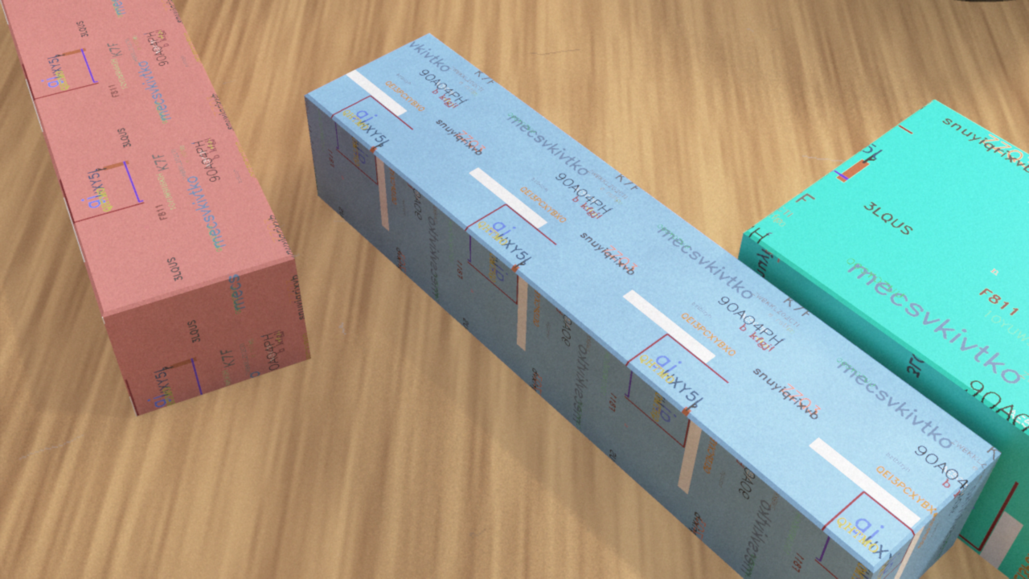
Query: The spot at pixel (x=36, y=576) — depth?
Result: 29.2cm
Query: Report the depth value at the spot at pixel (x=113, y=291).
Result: 29.8cm
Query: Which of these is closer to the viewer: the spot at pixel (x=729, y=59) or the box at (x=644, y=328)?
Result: the box at (x=644, y=328)
